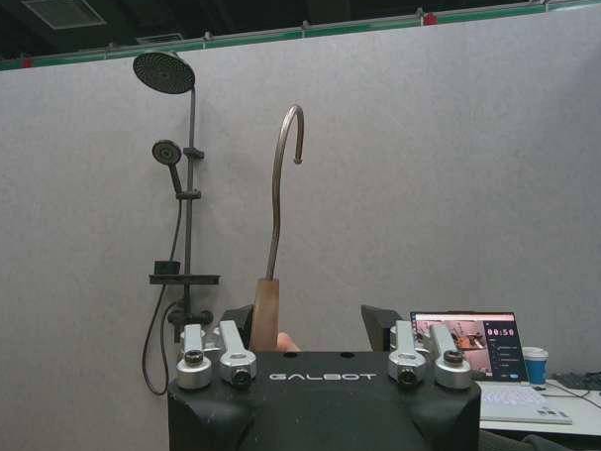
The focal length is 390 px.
Input: Taking depth into account, what's the distance between the point at (107, 259) and the point at (295, 208)?
Output: ~0.91 metres.
Input: Taking depth into account, what's the distance between the point at (339, 199) and the point at (35, 302)?
Output: ~1.52 metres.
Input: Taking depth into account, what's the distance between the point at (539, 81) and the point at (33, 437)?
Output: ~2.68 metres.
Input: The point at (33, 437) — depth?
Output: ~1.72 metres.
